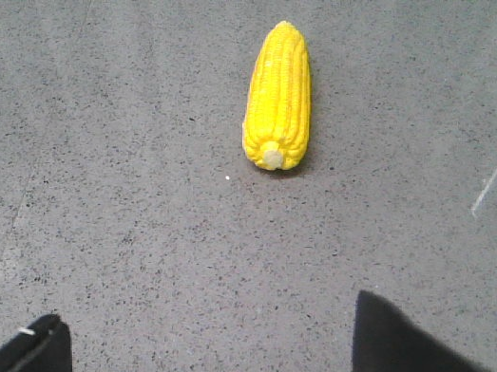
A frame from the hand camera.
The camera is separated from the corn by 0.343 m.
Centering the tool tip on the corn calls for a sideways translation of 0.048 m to the right.
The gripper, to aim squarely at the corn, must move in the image up.
